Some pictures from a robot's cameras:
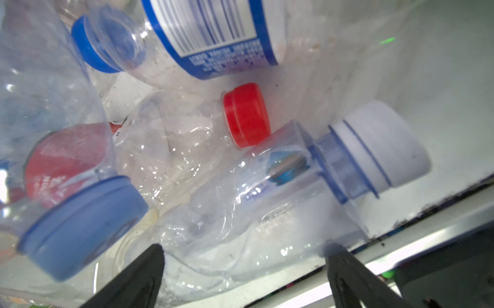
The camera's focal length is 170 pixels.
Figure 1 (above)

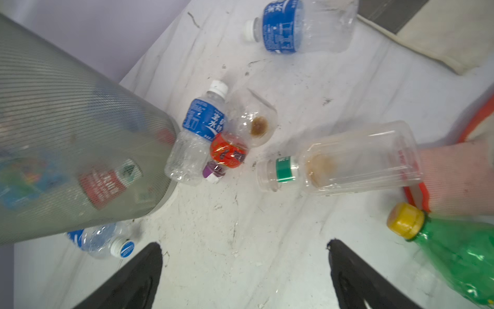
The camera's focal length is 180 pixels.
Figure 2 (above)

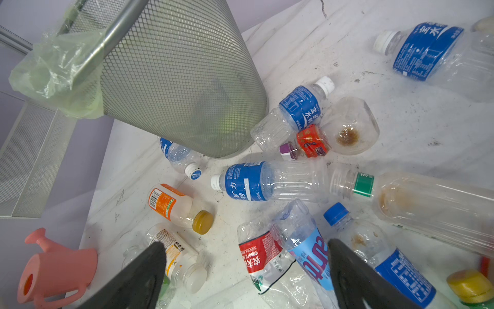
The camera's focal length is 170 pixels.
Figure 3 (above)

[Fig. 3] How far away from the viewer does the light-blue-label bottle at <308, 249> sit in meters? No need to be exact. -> around 0.19 meters
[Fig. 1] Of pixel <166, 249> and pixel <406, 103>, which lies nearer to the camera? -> pixel <406, 103>
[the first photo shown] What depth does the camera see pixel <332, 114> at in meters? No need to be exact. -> around 0.10 meters
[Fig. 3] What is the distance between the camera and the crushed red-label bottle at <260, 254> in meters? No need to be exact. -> around 0.25 meters
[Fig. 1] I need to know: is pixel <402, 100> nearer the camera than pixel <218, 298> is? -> yes
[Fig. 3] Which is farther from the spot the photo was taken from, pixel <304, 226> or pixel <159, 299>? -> pixel <159, 299>
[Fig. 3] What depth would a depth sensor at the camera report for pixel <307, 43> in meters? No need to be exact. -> around 0.39 meters
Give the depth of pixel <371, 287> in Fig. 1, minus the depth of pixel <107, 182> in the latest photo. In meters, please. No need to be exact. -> -0.54 meters
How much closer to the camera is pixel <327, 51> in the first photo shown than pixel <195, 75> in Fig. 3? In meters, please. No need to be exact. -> 0.11 meters
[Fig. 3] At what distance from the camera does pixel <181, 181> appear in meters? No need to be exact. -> around 0.44 meters
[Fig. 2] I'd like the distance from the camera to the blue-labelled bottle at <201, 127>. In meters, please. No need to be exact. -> around 0.26 meters
